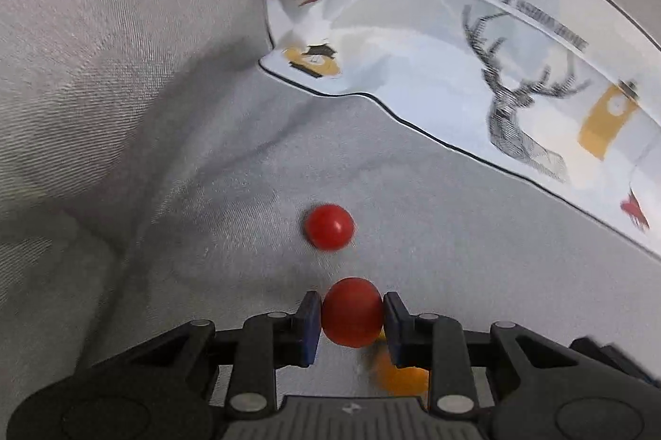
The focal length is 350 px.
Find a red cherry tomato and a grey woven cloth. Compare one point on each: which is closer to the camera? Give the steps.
Red cherry tomato: pixel (352, 307), depth ~ 14.2 cm
Grey woven cloth: pixel (154, 173), depth ~ 19.2 cm
Compare the depths: 14.2 < 19.2
Answer: red cherry tomato
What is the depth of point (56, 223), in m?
0.103
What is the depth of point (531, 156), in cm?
37.3
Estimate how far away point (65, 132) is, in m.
0.092
